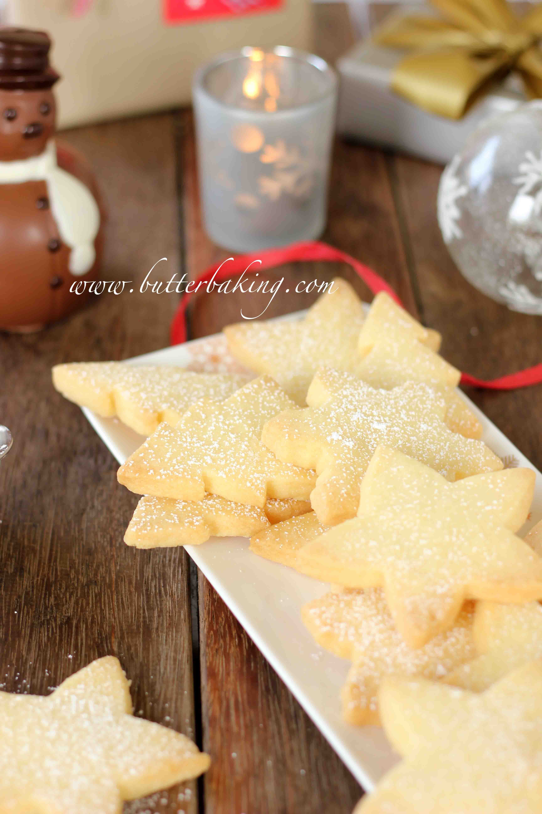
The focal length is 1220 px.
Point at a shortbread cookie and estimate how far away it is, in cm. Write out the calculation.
Location: (362, 430)
Edge pixels: (262, 439), (496, 455)
Span in the image = sqrt((496 - 262)^2 + (455 - 439)^2) = 235 px
Physical span: about 7.4 cm
Distance = focal length * physical span / span in the image = 1220 * 7.4 / 235 = 38.4 cm
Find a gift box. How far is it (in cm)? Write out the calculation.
Location: (402, 114)
Edge pixels: (340, 86), (513, 109)
Span in the image = sqrt((513 - 340)^2 + (109 - 86)^2) = 175 px
Physical span: about 8.0 cm
Distance = focal length * physical span / span in the image = 1220 * 8.0 / 175 = 55.8 cm
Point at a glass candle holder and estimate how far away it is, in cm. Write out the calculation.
Location: (264, 146)
Edge pixels: (258, 250), (269, 51)
Span in the image = sqrt((269 - 258)^2 + (250 - 51)^2) = 199 px
Physical span: about 8.3 cm
Distance = focal length * physical span / span in the image = 1220 * 8.3 / 199 = 50.9 cm
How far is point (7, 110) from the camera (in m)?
0.426
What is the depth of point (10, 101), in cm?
42.6
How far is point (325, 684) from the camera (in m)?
0.349
